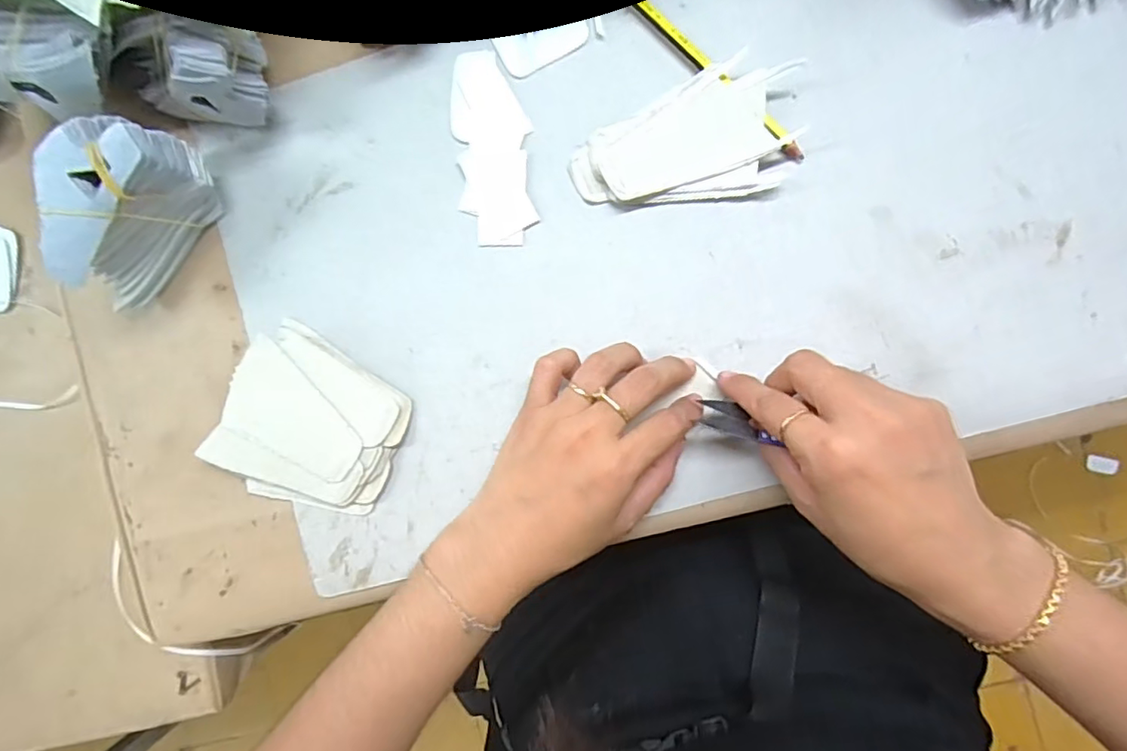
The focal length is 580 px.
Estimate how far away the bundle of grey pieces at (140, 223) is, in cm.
31.6
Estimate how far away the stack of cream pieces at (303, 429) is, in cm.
33.6
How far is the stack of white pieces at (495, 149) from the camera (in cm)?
33.2
